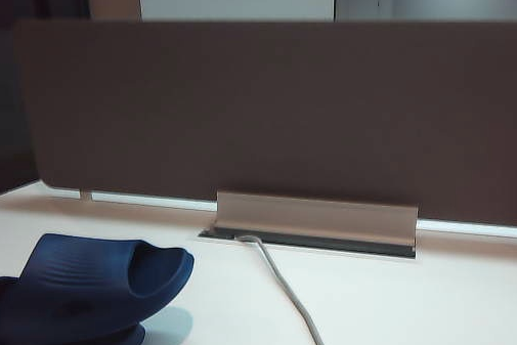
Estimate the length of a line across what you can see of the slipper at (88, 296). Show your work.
True size ≈ 10.1 cm
Edges: (88, 239), (88, 339)
Apparent size = 339 - 239 = 100 px
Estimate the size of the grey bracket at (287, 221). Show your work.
True size ≈ 36.5 cm
Edges: (217, 216), (414, 231)
Apparent size = √((414 - 217)² + (231 - 216)²) = 198 px
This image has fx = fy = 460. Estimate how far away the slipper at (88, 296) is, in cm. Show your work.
Depth = focal length × true size / apparent size = 460 × 10.1 / 100 = 46.5 cm
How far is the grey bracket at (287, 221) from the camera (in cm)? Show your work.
Depth = focal length × true size / apparent size = 460 × 36.5 / 198 = 84.8 cm
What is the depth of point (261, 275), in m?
0.67
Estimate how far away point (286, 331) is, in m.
0.54
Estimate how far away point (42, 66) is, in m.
0.89
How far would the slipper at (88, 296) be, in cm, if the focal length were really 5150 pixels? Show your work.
Depth = focal length × true size / apparent size = 5150 × 10.1 / 100 = 520.1 cm
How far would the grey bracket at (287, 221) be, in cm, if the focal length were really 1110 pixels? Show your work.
Depth = focal length × true size / apparent size = 1110 × 36.5 / 198 = 204.6 cm
